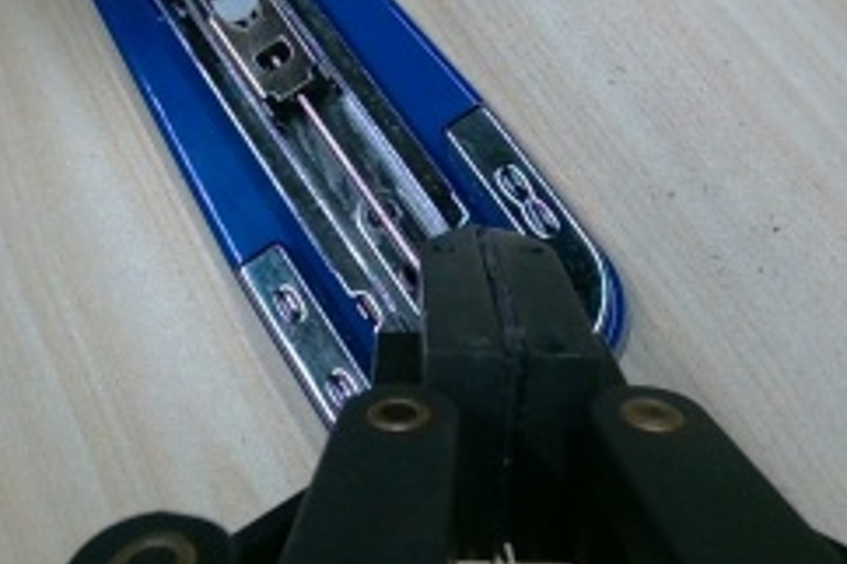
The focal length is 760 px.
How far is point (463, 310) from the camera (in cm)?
7.3
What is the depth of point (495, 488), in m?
0.070
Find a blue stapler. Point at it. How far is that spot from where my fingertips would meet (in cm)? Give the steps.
Where the fingertips would meet: at (475, 292), depth ≈ 11.2 cm
Blue stapler: at (348, 152), depth ≈ 13.7 cm
Ahead = object depth - fingertip depth = 13.7 - 11.2 = 2.5 cm
Right of the fingertips ≈ -2.1 cm
Down from the fingertips ≈ -2.4 cm
Straight-line distance = sqrt(ahead^2 + right^2 + down^2) = sqrt(2.5^2 + (-2.1)^2 + (-2.4)^2) = 4.1 cm
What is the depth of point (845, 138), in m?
0.141
